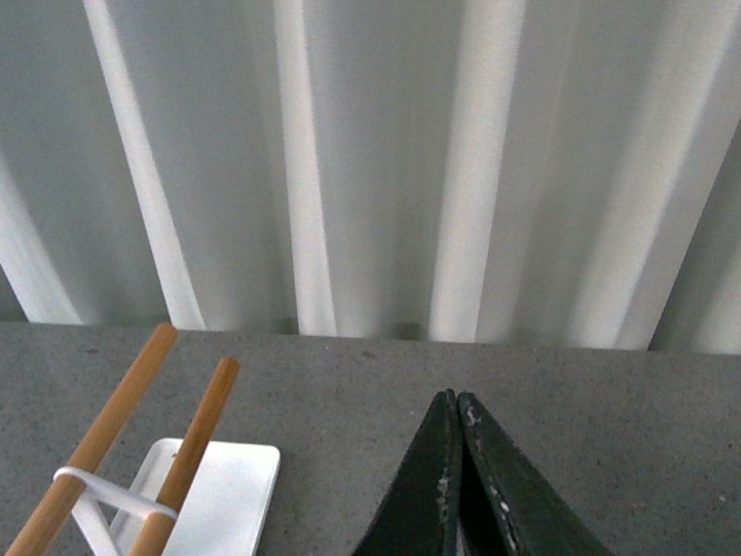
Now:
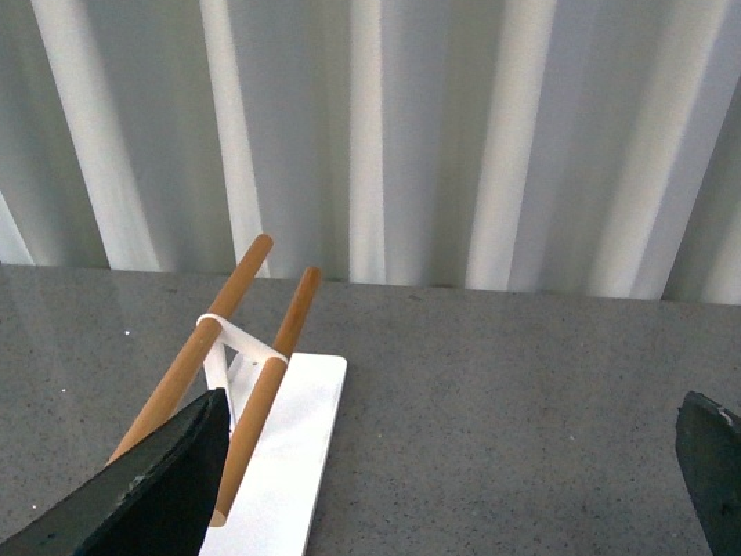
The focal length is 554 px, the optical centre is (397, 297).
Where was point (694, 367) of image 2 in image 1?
[683, 445]
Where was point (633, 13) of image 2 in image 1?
[617, 34]
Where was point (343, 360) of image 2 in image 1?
[275, 450]
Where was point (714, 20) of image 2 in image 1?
[714, 46]
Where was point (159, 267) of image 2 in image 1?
[80, 320]
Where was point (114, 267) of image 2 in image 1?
[30, 319]
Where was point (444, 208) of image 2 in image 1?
[401, 252]
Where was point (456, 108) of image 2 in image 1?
[409, 144]
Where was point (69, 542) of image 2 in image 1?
on the gripper
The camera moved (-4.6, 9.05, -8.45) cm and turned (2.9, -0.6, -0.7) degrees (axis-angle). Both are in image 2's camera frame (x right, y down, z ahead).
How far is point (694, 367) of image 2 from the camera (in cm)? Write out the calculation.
Same point in image 1: (683, 445)
Lens distortion: small
Without the rotation = (683, 445) rotated by (-2.9, 0.6, 0.7) degrees = (693, 480)
Shift in y = 480 − 367 = 113 px
Pixels from centre = 480 − 297 = 183 px
Depth = (focal length × move down − pixels from centre × move ahead) / shift = (554 × 9.05 − 183 × (-8.45)) / 113 = (5013.7 − (-1546.35)) / 113 = 6560.05 / 113 = 58.1 cm
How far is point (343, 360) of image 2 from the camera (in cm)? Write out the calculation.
Same point in image 1: (275, 450)
Lens distortion: small
Without the rotation = (275, 450) rotated by (-2.9, 0.6, 0.7) degrees = (277, 479)
Shift in y = 479 − 360 = 119 px
Pixels from centre = 479 − 297 = 182 px
Depth = (focal length × move down − pixels from centre × move ahead) / shift = (554 × 9.05 − 182 × (-8.45)) / 119 = (5013.7 − (-1537.9)) / 119 = 6551.6 / 119 = 55.1 cm
